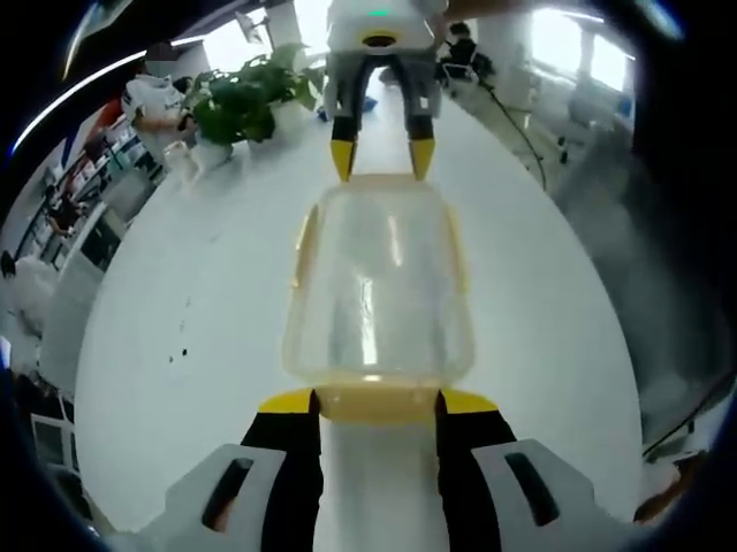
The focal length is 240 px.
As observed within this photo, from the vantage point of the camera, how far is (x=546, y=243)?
0.915ft

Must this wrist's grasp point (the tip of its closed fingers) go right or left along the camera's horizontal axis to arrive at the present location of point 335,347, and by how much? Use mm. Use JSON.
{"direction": "left", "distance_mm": 29}

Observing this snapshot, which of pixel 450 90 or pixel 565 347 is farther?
pixel 450 90

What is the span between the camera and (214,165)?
555 millimetres

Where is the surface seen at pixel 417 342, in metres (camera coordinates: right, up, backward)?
(0.033, -0.052, -0.183)

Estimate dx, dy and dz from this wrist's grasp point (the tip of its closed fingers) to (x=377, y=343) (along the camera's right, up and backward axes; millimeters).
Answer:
(4, -2, -58)

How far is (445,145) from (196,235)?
1.774ft

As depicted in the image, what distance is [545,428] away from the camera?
15.9 cm

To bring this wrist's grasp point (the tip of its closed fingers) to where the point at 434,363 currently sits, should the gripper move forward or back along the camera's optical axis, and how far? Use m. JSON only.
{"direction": "forward", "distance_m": 0.051}

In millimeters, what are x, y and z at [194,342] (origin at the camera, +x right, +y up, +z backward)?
(-247, -91, -254)

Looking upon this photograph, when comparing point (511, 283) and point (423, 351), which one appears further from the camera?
point (511, 283)

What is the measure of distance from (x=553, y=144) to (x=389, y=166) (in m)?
2.542

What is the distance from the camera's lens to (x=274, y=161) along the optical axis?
49.7 cm

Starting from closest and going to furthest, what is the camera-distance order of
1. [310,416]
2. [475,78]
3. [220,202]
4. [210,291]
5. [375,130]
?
1. [310,416]
2. [210,291]
3. [220,202]
4. [375,130]
5. [475,78]

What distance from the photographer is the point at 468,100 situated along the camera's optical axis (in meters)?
2.428

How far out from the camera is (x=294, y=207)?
375mm

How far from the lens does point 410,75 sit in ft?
0.507

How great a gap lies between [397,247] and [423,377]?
0.392 feet

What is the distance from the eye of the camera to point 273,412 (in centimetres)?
8.0

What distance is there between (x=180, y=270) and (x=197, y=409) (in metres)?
0.257

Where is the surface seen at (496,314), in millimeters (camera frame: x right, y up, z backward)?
(130, -42, -237)

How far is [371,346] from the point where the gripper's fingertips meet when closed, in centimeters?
5.7

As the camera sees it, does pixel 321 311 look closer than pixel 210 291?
Yes

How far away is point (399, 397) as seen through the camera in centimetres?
10.8

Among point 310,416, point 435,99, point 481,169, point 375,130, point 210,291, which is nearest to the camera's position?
point 310,416

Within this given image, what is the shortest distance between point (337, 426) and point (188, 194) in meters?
0.691

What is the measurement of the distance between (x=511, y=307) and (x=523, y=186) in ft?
0.813
